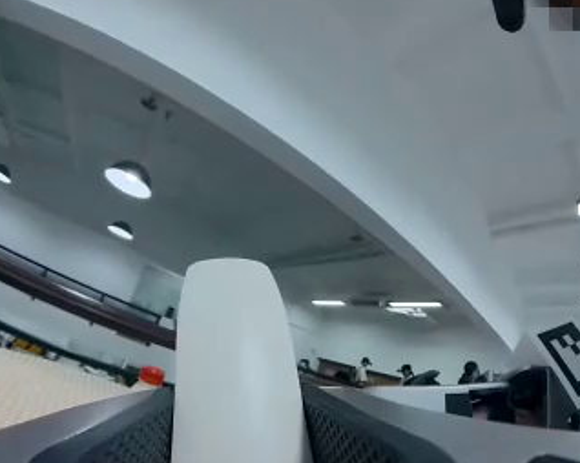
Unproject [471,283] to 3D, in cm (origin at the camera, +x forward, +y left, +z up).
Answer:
(293.2, -208.2, -55.4)

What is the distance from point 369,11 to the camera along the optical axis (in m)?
1.94

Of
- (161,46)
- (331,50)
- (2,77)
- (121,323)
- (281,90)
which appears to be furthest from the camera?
(2,77)

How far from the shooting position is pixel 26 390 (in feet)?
1.25

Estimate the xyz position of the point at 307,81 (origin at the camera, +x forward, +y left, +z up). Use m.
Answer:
(1.856, -0.148, 1.062)

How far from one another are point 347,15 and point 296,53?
68.9cm

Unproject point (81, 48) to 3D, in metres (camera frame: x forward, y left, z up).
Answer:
(1.095, 1.084, 1.049)

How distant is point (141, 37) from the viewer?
1.16 m

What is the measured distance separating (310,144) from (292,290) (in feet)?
18.85

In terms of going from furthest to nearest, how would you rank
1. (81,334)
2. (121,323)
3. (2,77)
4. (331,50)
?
(81,334), (2,77), (331,50), (121,323)

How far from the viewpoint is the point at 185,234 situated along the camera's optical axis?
5876 millimetres

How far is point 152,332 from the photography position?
0.99 m

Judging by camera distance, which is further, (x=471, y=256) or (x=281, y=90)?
(x=471, y=256)

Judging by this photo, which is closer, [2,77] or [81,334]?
[2,77]

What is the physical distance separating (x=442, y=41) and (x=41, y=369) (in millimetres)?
3189

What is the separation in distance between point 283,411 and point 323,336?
305.80 inches

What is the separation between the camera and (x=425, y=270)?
2.53m

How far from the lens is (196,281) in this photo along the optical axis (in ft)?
0.37

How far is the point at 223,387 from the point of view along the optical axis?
0.08 m

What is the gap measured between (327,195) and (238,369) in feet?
6.22

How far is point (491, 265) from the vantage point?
3.38 m

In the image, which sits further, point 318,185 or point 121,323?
point 318,185

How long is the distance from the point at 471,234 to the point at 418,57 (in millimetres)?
1986
